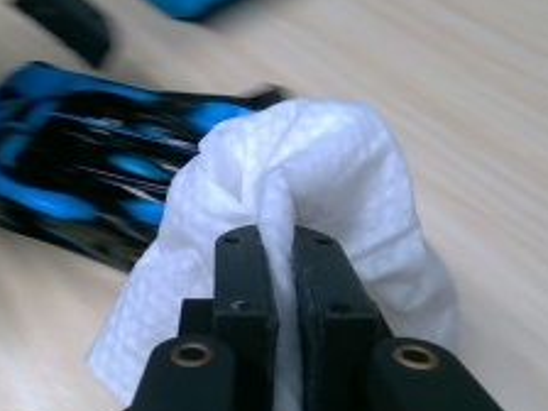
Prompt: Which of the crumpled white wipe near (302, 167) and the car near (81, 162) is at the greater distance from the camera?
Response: the car

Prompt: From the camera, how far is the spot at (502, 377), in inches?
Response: 5.9 in

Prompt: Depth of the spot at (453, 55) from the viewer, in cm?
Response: 22.6 cm

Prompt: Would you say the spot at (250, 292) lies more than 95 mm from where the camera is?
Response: nope

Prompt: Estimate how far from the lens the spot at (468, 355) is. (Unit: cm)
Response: 15.3 cm

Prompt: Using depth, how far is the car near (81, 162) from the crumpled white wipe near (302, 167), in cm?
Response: 9.9 cm

